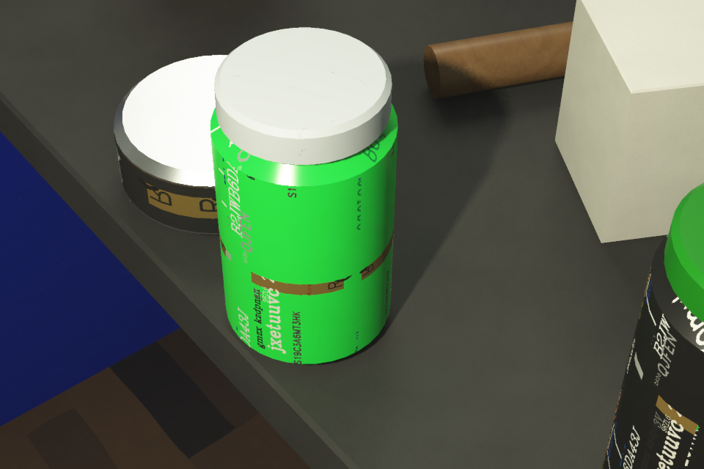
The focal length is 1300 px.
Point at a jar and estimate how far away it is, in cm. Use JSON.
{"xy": [305, 192], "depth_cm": 42.4}
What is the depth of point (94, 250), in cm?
126.7
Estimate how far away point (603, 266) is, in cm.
53.0
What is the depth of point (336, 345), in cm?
48.1
